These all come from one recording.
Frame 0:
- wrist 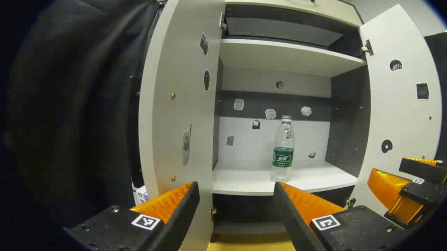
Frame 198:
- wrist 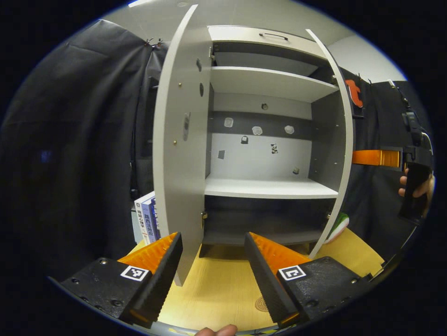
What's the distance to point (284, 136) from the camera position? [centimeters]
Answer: Approx. 65.4 centimetres
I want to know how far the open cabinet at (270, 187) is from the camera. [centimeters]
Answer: Approx. 48.7 centimetres
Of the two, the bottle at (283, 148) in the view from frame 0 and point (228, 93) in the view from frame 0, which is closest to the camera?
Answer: The bottle at (283, 148) in the view from frame 0
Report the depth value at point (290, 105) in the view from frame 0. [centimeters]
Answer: Approx. 60.3 centimetres
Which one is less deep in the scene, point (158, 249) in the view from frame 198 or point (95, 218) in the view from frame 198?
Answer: Point (158, 249) in the view from frame 198
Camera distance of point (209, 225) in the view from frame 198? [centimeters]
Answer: Approx. 52.7 centimetres
